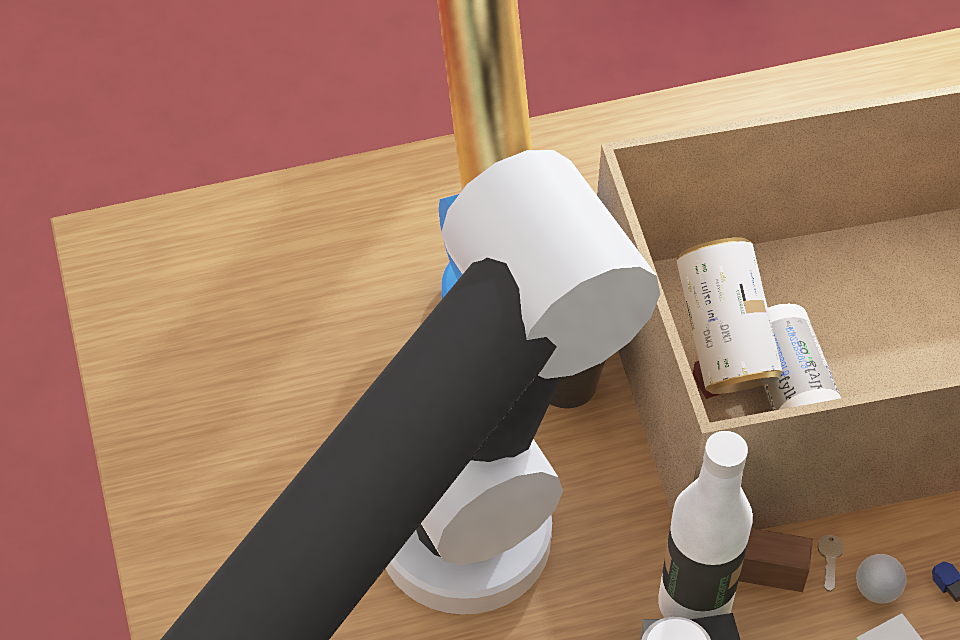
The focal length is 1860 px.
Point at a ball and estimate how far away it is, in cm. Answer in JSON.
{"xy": [881, 578], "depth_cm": 148.2}
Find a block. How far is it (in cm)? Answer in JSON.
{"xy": [777, 560], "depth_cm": 148.8}
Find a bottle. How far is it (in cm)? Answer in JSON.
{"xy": [708, 535], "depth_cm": 137.6}
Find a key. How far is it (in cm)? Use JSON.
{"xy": [830, 557], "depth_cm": 153.3}
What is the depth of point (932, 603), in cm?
151.1
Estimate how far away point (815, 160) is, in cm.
164.9
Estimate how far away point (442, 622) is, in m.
1.50
